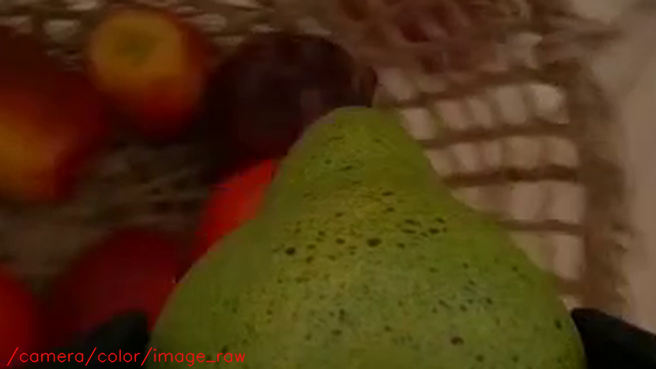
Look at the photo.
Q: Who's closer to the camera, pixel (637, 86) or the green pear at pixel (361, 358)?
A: green pear at pixel (361, 358)
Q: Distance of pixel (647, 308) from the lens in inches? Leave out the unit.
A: 19.3
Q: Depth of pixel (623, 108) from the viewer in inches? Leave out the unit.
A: 20.2
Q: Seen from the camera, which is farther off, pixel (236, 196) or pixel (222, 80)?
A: pixel (222, 80)
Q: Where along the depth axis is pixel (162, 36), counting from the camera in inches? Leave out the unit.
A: 12.5
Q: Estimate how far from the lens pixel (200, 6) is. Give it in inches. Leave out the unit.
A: 13.7
